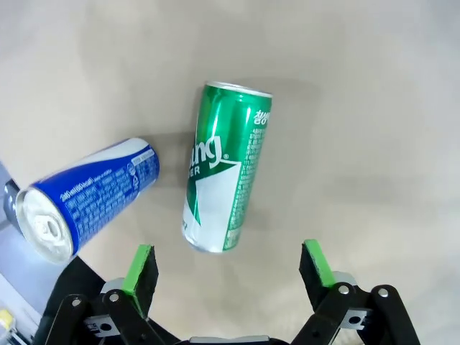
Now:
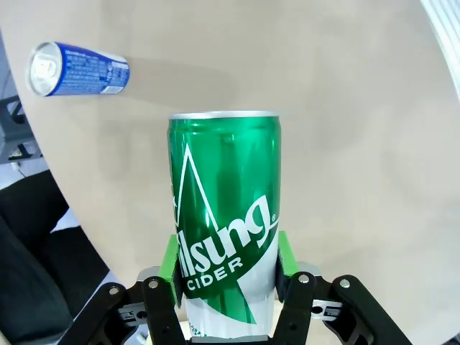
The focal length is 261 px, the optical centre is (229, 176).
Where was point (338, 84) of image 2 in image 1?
[426, 105]
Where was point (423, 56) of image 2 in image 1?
out of view
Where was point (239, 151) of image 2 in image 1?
moved
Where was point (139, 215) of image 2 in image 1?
[222, 306]
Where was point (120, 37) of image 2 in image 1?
[126, 112]
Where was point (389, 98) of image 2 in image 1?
out of view
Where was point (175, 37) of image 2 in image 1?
hidden
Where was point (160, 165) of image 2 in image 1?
[234, 256]
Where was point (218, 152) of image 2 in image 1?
moved
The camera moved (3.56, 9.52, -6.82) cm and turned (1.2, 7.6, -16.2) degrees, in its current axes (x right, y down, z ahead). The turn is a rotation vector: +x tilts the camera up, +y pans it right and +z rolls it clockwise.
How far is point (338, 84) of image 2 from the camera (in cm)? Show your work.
Match in image 1: (426, 105)
Lens distortion: too large to triangulate
Depth by eye ≈ 27.1 cm
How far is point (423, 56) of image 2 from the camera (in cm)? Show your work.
Match in image 1: out of view, so can't triangulate
Depth by eye ≈ 24.2 cm
